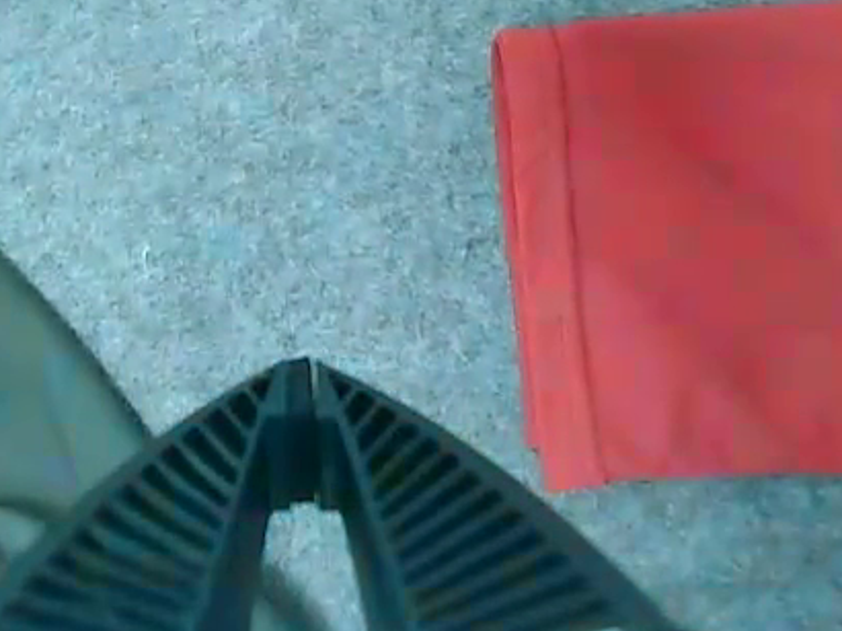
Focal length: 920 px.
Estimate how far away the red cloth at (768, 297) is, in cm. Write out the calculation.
Real size: about 14.9 cm
Edges: (759, 8), (774, 473)
Size in the image = sqrt((774 - 759)^2 + (473 - 8)^2) = 465 px
Depth = focal length * real size / size in the image = 920 * 14.9 / 465 = 29.5 cm
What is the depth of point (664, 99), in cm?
30.7
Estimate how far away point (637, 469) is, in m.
0.28
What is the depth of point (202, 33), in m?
0.35
